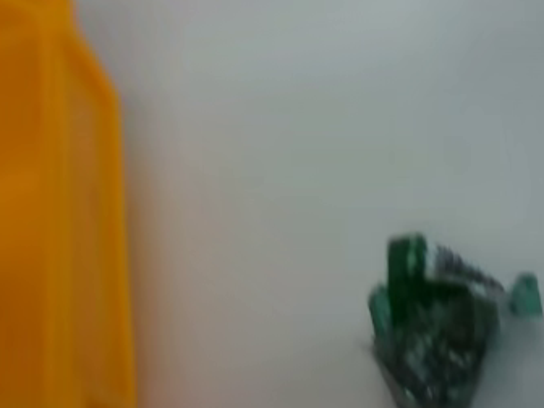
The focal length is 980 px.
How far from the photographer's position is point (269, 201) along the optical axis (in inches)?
12.18

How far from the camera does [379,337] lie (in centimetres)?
25.3

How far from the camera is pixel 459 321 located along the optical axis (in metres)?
0.24

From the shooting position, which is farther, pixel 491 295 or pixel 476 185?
pixel 476 185

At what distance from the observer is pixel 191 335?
0.970ft

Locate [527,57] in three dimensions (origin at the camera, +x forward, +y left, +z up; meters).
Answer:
(0.304, -0.079, 0.045)

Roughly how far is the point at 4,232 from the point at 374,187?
0.13 metres

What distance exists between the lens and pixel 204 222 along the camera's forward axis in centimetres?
31.4

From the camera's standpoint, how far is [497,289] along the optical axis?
0.25m

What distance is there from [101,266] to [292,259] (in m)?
0.06

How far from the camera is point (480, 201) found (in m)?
0.29

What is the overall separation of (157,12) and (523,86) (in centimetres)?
13.9

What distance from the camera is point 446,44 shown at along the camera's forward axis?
0.32 m

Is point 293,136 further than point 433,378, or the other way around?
point 293,136

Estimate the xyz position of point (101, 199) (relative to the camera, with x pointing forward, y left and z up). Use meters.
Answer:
(0.282, 0.049, 0.001)

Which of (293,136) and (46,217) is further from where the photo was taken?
(293,136)

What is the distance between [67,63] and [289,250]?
0.09 meters

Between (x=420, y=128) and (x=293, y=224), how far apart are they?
0.05m

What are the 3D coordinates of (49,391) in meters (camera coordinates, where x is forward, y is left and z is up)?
(0.225, 0.050, -0.042)

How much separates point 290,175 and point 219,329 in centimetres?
5.4

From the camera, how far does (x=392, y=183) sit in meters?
0.30
